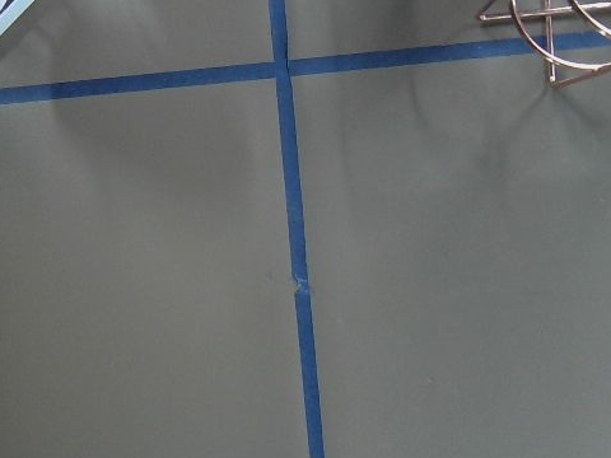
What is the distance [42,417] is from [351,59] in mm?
306

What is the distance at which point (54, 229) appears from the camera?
37.4 centimetres

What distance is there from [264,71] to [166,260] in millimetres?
133

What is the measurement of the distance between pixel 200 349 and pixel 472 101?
0.23 meters

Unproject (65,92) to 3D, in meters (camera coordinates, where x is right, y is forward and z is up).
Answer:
(-0.150, 0.367, 0.086)

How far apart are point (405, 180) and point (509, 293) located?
9.7 centimetres

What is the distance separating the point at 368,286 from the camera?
0.38 m

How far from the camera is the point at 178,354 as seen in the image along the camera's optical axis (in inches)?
14.97

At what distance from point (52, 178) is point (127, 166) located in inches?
1.93

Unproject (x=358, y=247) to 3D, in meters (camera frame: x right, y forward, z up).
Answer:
(0.033, 0.374, -0.012)

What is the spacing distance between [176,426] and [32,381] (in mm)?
99

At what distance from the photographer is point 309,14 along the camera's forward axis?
0.36 meters

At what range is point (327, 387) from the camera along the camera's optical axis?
38.1 centimetres

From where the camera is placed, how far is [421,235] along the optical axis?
373 millimetres

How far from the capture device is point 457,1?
0.36 meters

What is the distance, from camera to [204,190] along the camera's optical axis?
0.37m

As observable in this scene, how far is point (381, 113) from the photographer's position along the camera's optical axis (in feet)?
1.20

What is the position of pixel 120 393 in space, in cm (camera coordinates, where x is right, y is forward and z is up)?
(-12.1, 38.3, -10.8)
